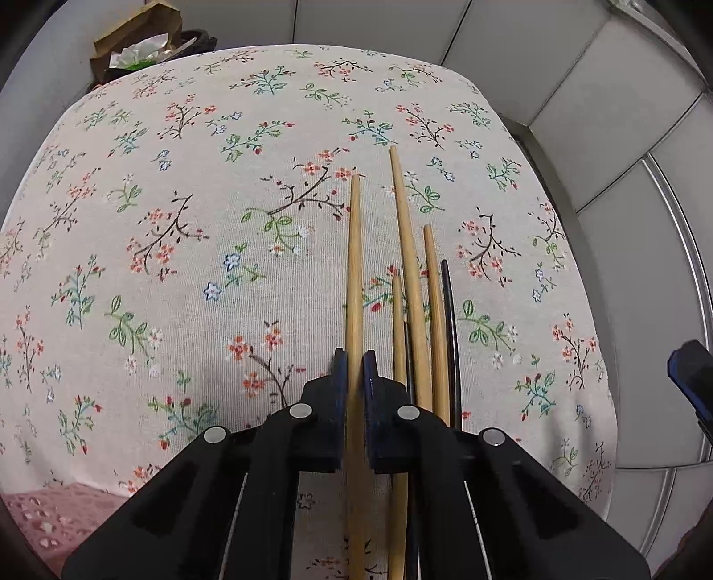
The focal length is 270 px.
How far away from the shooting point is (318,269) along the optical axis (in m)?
0.138

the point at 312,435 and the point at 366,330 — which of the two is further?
the point at 366,330

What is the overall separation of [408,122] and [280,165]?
113mm

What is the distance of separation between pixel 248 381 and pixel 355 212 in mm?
106

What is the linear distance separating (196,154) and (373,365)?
17.2 centimetres

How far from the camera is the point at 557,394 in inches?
5.56

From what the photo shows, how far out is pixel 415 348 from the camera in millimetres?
133

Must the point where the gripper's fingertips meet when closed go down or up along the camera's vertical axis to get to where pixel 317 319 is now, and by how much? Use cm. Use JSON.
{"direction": "up", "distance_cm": 2.2}

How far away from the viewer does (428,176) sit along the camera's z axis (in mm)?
174

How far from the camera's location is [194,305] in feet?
0.392

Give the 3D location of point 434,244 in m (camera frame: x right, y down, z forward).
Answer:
(0.046, -0.028, 0.157)

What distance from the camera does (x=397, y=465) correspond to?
0.202 ft

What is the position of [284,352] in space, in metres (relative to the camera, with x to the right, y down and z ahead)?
(-0.034, 0.028, 0.122)

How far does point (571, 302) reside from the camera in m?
0.167

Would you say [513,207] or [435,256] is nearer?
[435,256]

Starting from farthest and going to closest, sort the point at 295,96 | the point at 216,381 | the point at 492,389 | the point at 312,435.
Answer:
the point at 295,96, the point at 492,389, the point at 216,381, the point at 312,435

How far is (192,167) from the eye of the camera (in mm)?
142

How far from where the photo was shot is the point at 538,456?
0.124 m

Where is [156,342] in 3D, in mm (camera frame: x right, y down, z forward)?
(-100, 25, 109)

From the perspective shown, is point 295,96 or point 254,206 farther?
point 295,96

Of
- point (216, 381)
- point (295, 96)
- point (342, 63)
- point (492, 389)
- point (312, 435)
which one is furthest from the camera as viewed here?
point (342, 63)

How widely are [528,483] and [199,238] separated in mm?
170

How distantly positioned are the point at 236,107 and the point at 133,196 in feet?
0.341

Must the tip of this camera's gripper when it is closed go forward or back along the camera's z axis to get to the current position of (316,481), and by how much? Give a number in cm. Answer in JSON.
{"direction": "back", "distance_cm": 2.6}

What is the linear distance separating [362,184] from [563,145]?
86.0cm

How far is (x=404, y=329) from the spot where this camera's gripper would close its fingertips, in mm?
30

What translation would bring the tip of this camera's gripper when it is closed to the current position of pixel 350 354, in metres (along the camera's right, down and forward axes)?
(-0.003, -0.006, -0.004)
